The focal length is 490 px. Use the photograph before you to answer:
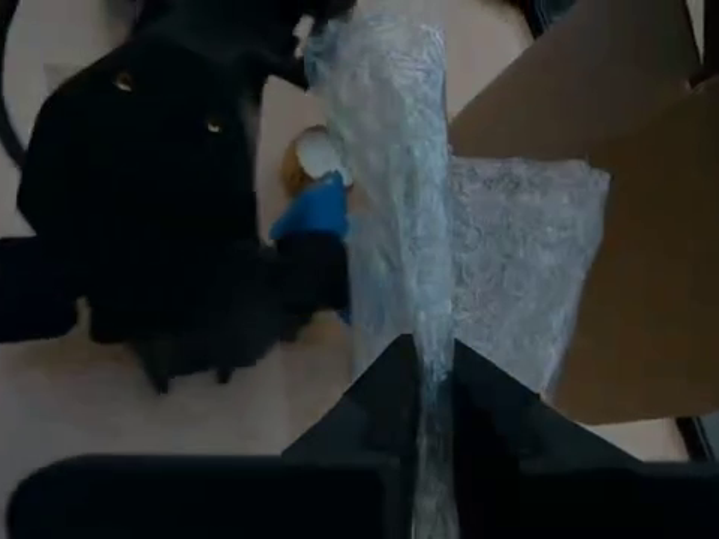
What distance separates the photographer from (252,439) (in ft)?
1.049

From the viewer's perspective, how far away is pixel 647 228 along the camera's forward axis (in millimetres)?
301

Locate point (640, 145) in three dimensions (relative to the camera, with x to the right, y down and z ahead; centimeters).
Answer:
(16.5, -7.2, 27.7)

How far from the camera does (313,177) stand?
38.9 cm

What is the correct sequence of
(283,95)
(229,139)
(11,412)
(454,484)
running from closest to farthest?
(454,484) < (229,139) < (11,412) < (283,95)

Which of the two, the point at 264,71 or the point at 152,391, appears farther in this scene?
the point at 152,391

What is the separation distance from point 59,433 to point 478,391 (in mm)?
280

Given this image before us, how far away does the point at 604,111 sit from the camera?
293 millimetres

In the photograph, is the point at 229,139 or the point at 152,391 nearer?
the point at 229,139

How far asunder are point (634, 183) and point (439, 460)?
27.0cm

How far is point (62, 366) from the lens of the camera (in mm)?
285

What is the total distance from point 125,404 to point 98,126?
0.659ft

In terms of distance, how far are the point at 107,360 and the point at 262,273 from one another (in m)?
0.137

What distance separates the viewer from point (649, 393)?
14.79 inches

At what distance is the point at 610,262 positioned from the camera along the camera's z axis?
12.95 inches

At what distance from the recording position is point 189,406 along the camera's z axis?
30.9 centimetres

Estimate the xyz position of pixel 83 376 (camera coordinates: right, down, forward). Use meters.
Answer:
(-0.162, 0.063, 0.288)
